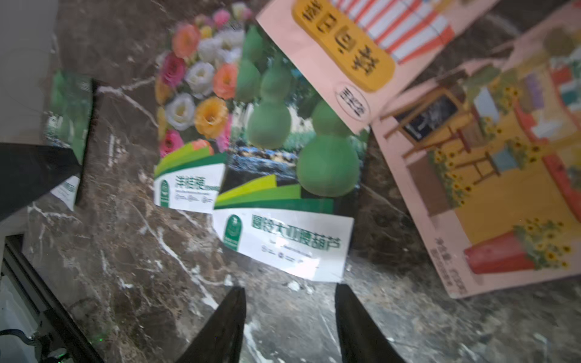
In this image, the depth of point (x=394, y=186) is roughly 12.9 centimeters.
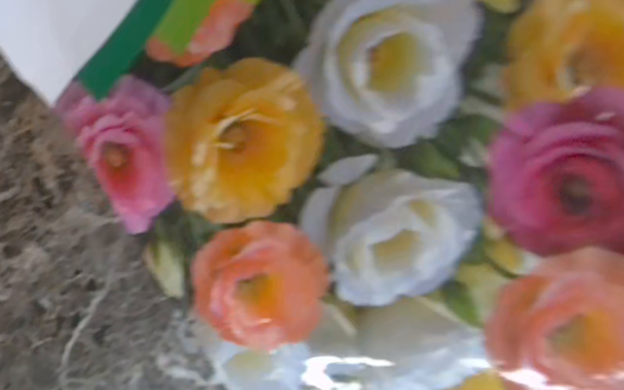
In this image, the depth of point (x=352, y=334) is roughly 13.8 centimeters.
